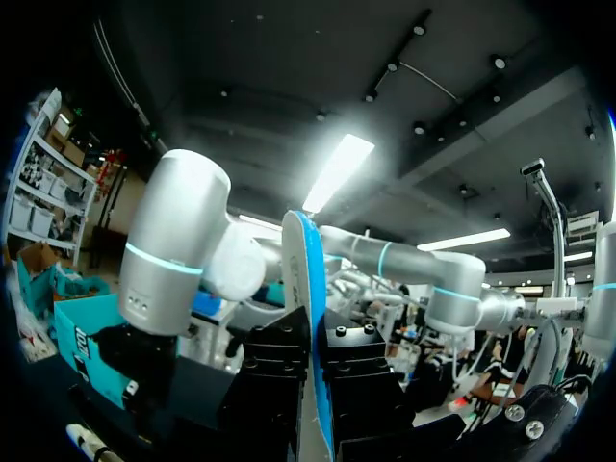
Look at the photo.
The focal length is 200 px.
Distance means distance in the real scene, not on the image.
Say how far the spot at x=279, y=201 is from the spot at x=281, y=113. Reply in plain English.
Answer: Straight-line distance, the spot at x=279, y=201 to the spot at x=281, y=113: 7.4 ft.
Depth of the spot at x=279, y=201 from the viewer? Answer in a sentence.
Answer: The camera's distance to the spot at x=279, y=201 comes out to 13.7 ft.
Going by depth from the camera, is the spot at x=398, y=110 the nearer one relative to the spot at x=419, y=199? (Y/N)
Answer: Y
Which lies at the greater depth: the spot at x=281, y=113 or the spot at x=472, y=208? Answer in a sentence.
Answer: For the spot at x=281, y=113 versus the spot at x=472, y=208, the deeper object is the spot at x=472, y=208.
